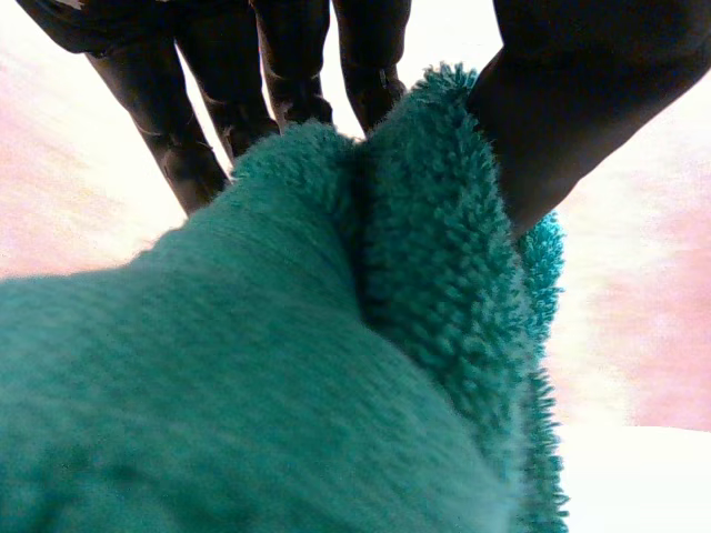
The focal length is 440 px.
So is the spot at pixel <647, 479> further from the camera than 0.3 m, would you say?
yes

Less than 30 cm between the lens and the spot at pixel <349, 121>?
no

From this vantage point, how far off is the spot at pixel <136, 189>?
57 cm

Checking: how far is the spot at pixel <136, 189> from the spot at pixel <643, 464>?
84 cm

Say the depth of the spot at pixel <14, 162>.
52 cm

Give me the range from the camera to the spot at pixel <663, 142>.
107 cm

